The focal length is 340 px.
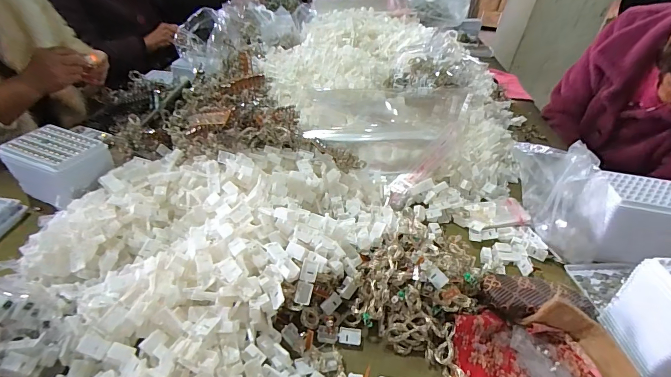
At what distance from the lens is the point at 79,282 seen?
1.448ft

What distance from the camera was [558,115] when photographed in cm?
101.4

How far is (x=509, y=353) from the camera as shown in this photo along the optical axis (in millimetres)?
434

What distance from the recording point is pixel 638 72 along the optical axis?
822mm

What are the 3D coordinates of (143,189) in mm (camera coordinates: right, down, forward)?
(-314, 2, 551)

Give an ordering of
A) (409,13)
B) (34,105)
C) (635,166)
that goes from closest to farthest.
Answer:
1. (34,105)
2. (635,166)
3. (409,13)

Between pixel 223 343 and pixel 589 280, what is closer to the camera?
pixel 223 343

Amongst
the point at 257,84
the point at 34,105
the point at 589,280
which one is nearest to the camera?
the point at 589,280

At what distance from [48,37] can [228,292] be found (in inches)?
36.32

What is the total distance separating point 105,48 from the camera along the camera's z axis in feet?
3.723

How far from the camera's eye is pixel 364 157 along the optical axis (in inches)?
29.89

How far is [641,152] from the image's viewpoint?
0.894 m

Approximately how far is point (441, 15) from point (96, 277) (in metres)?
1.713

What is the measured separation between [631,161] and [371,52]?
32.42 inches

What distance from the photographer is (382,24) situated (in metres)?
1.334

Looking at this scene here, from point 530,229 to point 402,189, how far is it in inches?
9.15

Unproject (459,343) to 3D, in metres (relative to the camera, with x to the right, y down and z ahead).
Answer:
(0.153, 0.193, 0.425)

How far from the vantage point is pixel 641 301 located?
1.402 feet

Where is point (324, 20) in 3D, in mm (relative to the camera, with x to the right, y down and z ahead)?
(-43, -632, 1304)

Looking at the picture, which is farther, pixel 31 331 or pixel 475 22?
pixel 475 22

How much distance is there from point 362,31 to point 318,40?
8.43 inches

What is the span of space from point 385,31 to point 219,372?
121.1cm

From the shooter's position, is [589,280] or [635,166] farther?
[635,166]
